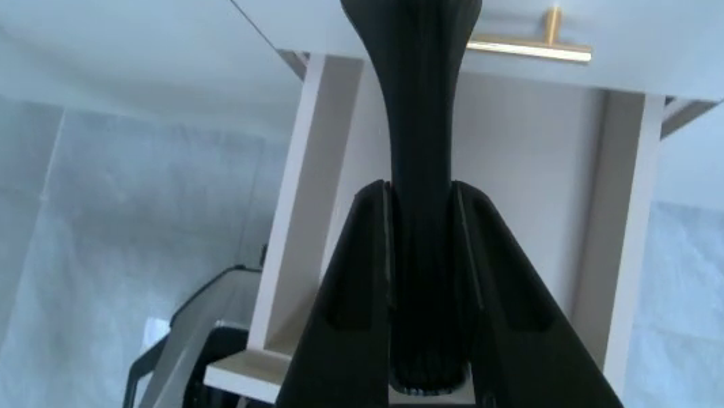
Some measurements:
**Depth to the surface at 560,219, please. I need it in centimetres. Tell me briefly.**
Looks like 55.5 cm.

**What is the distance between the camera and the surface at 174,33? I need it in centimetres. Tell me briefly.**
About 40.4 cm.

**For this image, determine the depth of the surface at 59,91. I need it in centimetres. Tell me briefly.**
About 84.1 cm from the camera.

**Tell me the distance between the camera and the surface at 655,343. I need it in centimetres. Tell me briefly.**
Approximately 82.0 cm.

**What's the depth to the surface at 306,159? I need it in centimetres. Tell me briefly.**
Looks like 48.6 cm.

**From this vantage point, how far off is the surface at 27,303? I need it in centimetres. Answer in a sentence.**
The surface at 27,303 sits about 117.5 cm away.

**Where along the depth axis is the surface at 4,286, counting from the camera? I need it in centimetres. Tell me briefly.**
Roughly 115.1 cm.

